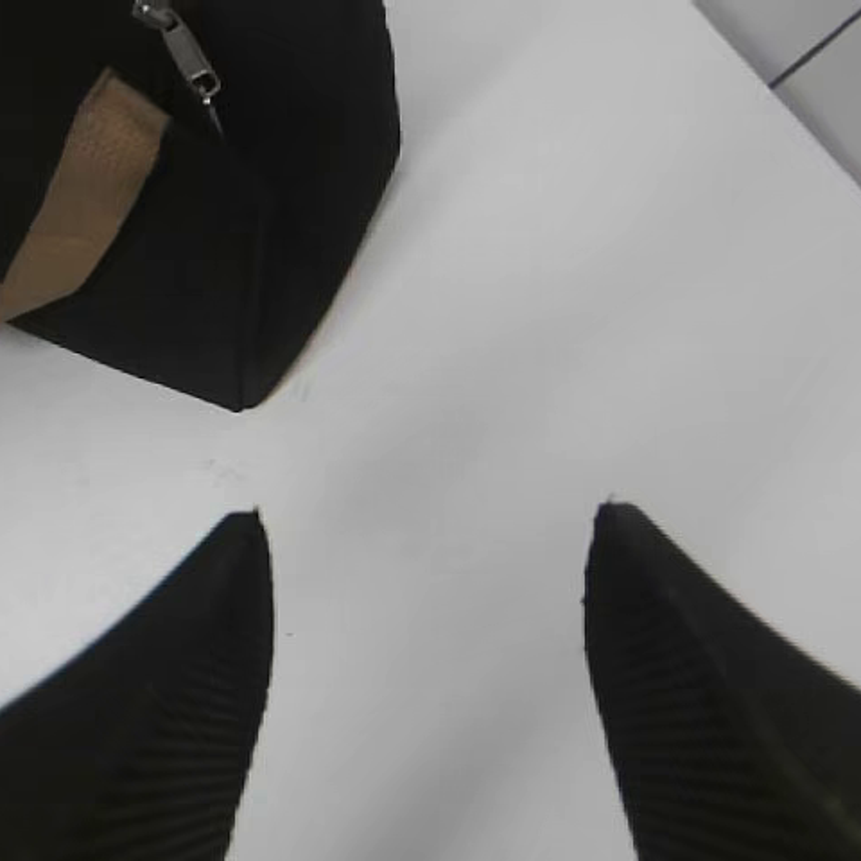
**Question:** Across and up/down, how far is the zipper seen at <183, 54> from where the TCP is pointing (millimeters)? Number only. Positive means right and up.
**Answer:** [-72, +57]

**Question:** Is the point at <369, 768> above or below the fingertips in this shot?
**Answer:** below

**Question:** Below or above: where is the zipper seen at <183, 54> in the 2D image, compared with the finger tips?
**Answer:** above

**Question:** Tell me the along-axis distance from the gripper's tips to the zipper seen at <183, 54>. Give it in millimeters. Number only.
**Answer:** 187

